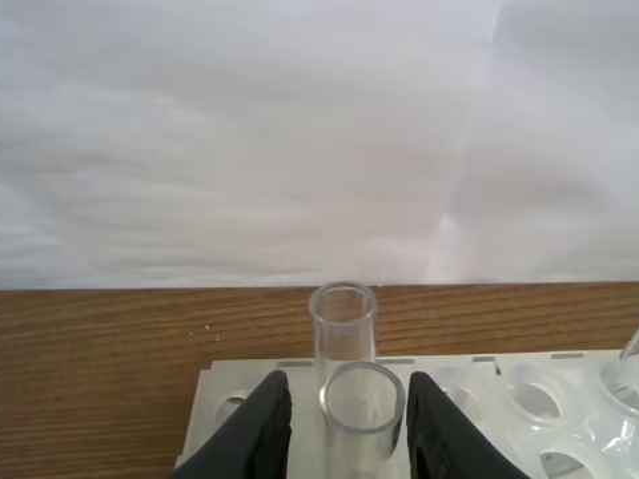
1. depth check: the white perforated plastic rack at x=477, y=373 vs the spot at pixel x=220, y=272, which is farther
spot at pixel x=220, y=272
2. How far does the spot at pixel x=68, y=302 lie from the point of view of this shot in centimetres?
29.8
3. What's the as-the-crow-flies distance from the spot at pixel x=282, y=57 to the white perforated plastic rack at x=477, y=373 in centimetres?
17.0
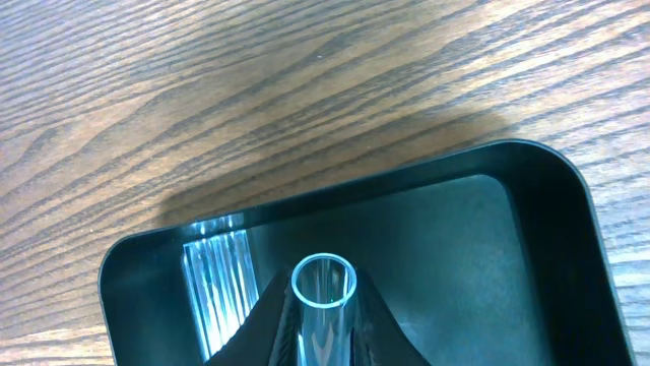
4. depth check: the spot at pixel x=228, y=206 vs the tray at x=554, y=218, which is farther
spot at pixel x=228, y=206
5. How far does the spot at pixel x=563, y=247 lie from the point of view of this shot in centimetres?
11.8
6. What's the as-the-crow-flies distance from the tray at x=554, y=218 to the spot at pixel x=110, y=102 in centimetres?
23.3
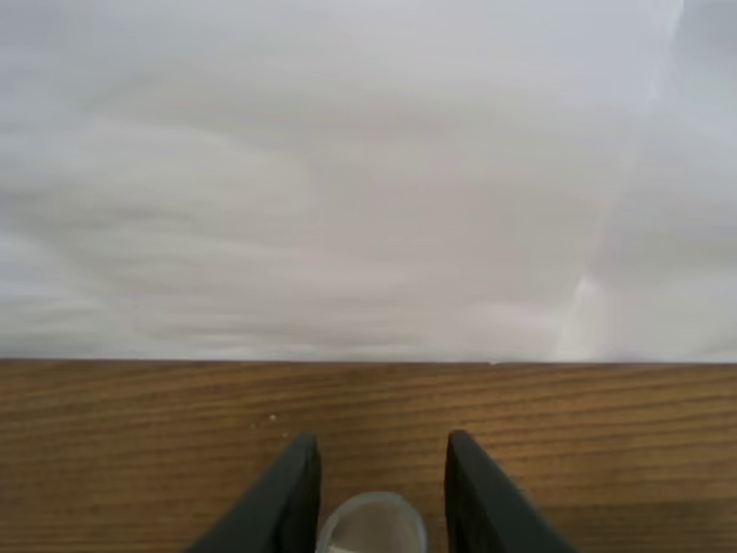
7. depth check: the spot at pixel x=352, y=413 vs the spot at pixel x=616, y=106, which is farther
spot at pixel x=352, y=413
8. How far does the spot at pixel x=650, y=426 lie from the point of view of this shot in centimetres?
24.8
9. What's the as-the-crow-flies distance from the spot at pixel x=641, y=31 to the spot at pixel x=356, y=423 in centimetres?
20.4
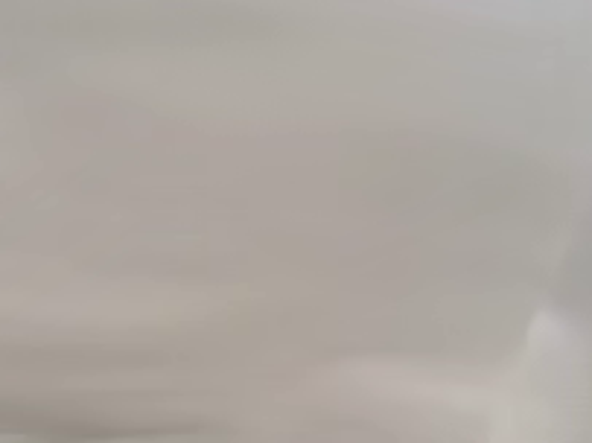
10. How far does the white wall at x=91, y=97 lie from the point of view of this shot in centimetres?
19.6
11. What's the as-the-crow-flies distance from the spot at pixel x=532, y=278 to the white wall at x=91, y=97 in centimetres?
11.5
